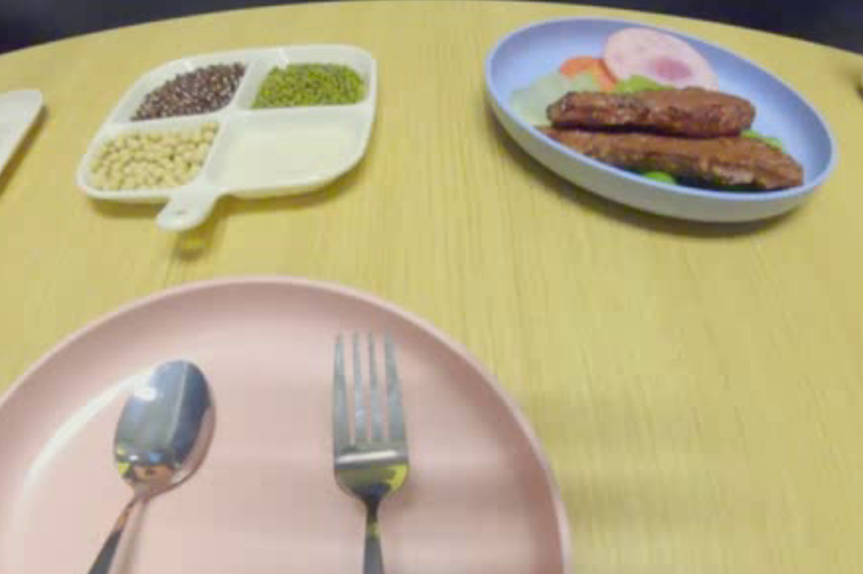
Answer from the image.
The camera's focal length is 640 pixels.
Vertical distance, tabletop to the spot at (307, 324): 1.8 cm
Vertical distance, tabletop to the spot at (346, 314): 2.5 cm
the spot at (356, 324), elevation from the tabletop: 2.3 cm
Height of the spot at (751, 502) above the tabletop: 0.0 cm
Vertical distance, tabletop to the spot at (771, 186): 3.5 cm
